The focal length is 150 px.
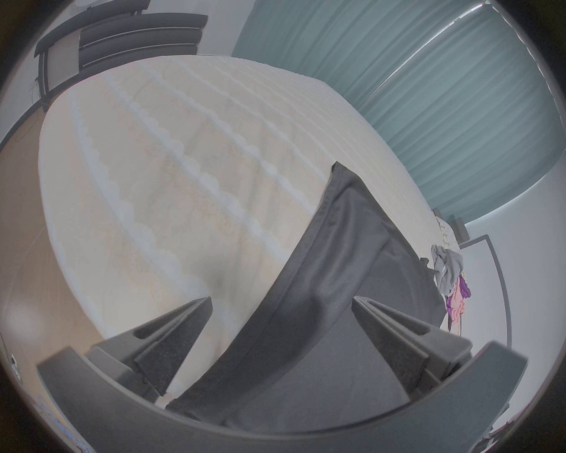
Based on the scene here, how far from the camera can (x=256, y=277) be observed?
0.424ft

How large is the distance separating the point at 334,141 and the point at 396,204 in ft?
0.871

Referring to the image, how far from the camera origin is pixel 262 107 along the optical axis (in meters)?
0.240

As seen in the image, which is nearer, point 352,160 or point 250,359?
point 250,359

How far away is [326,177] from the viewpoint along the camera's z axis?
0.789 feet

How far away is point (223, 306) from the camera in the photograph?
107 millimetres

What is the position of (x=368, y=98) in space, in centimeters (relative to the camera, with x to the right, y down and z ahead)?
(76.2, -113.7, 99.0)

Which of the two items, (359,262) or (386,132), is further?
(386,132)

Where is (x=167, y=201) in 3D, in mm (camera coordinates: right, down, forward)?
(-99, -22, 113)

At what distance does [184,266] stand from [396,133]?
1.715 m

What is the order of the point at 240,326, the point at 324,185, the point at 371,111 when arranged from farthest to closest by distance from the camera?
the point at 371,111
the point at 324,185
the point at 240,326

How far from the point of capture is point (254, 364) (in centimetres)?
9.3

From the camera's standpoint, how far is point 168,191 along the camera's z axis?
115 mm

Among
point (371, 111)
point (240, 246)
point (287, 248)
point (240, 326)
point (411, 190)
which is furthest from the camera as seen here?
point (371, 111)

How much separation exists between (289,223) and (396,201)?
43.1cm

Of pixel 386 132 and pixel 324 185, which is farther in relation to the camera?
pixel 386 132

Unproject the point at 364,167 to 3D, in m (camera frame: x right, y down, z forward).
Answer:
(0.215, -0.154, 0.359)

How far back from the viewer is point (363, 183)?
0.901 ft

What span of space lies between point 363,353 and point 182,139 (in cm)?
33.3

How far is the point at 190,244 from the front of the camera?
112 mm

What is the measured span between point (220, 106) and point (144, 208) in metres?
0.193

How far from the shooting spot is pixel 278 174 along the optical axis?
189mm

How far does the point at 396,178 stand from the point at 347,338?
0.669m
